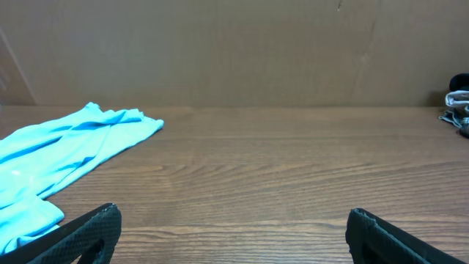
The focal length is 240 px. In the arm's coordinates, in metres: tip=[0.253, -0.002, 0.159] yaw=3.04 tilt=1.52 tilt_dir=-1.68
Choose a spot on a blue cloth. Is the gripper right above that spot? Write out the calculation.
Blue cloth: pixel (53, 150)
Where the gripper would land: below the image
Offset right in the image ≈ -0.304 m
Offset up in the image ≈ 0.270 m
Image right, in the arm's axes = (cos(yaw), sin(yaw)) = (cos(3.04), sin(3.04)) = (-0.995, 0.101)
Image up, in the arm's axes = (-sin(yaw), cos(yaw)) = (-0.101, -0.995)
Move = offset right × image right + offset up × image up = -0.304 × (-0.995, 0.101) + 0.270 × (-0.101, -0.995) = (0.275, -0.299) m
Goal = tip + move = (0.253, -0.002) + (0.275, -0.299) = (0.528, -0.301) m
Length of the move = √(0.275² + (-0.299)²) = 0.406 m
Lined up (within 0.02 m)? 0.406 ≥ 0.02, so no
